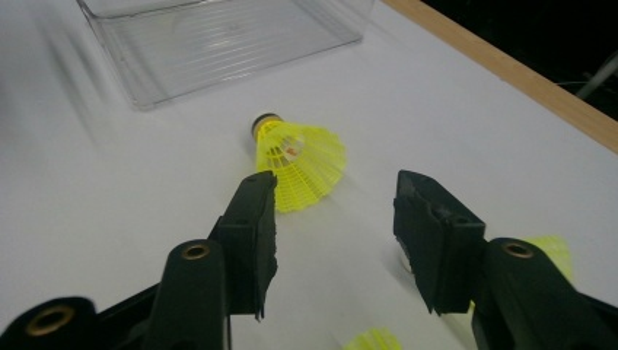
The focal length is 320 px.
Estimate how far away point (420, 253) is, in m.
0.083
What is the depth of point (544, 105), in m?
0.358
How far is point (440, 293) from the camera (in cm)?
7.5
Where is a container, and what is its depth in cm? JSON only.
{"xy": [182, 45], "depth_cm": 31.5}
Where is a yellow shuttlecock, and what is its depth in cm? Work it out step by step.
Location: (300, 149)
Edges: (257, 162), (344, 162)
Size in the image = 344 − 257 = 87 px
Actual size ≈ 6.2 cm
Distance = focal length × actual size / size in the image = 320 × 6.2 / 87 = 22.8 cm
